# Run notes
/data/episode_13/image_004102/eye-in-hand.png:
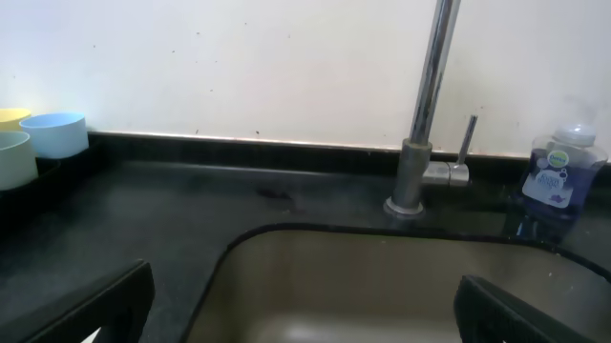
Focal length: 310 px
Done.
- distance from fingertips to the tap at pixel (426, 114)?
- 0.329 metres.
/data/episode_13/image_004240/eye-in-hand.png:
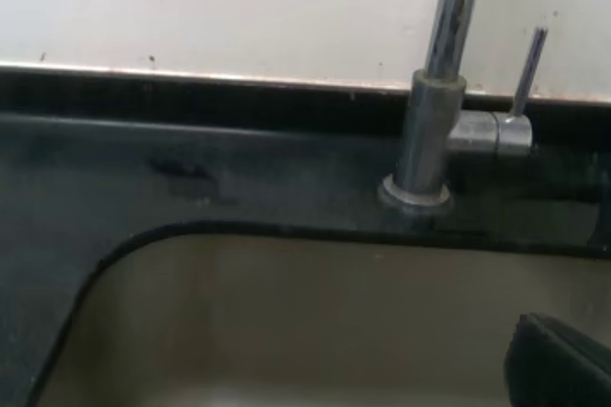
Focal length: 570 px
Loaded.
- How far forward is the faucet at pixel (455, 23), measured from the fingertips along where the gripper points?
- 0.296 metres.
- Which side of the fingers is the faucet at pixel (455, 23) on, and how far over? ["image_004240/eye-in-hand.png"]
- 0.140 metres right.
